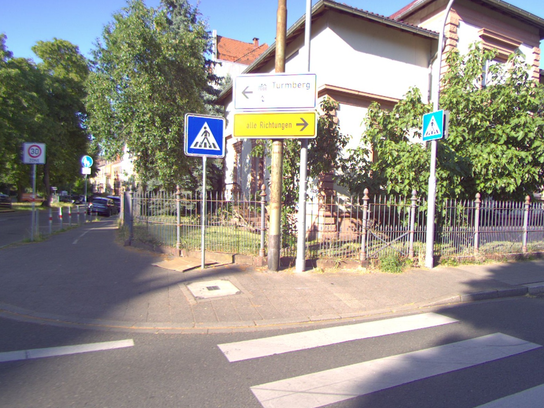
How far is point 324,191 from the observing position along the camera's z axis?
37.3 feet

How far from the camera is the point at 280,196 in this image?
25.4 ft

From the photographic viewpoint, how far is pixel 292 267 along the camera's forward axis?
7.08 m

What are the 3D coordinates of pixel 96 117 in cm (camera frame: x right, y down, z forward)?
(-645, -304, 1265)

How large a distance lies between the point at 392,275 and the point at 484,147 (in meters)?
5.19

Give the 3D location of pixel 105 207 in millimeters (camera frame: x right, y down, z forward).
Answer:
(-13451, 260, 27809)

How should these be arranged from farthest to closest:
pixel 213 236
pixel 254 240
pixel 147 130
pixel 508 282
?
pixel 147 130, pixel 213 236, pixel 254 240, pixel 508 282

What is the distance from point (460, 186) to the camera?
9.78 m

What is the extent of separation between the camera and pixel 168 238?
947cm

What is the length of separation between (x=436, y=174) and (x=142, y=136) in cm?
925

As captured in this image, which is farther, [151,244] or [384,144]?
[384,144]

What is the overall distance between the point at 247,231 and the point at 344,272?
6180 mm

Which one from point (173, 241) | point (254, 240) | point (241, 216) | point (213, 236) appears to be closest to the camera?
point (173, 241)

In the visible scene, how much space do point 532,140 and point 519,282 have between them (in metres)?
4.31

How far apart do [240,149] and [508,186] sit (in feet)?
41.7

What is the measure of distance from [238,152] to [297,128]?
1303cm

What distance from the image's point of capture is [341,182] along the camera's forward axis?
10.9 metres

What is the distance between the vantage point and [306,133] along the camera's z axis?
674 cm

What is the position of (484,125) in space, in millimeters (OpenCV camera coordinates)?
(5918, -2090, 9549)

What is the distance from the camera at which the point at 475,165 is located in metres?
8.97

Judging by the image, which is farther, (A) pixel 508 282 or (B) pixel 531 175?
(B) pixel 531 175

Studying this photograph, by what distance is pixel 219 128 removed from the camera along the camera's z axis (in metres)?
7.16

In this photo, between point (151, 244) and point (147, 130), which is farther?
point (147, 130)
